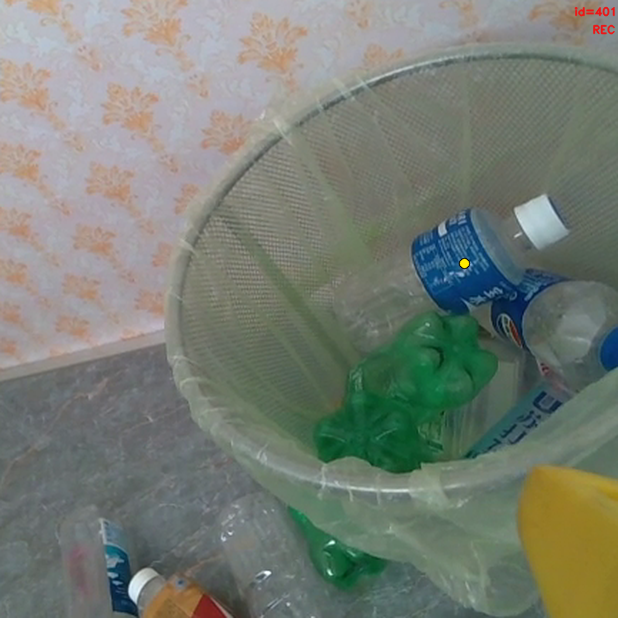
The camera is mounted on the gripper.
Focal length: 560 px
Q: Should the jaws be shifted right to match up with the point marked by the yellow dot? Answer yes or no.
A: yes
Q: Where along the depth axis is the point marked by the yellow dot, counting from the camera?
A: 36.0 cm
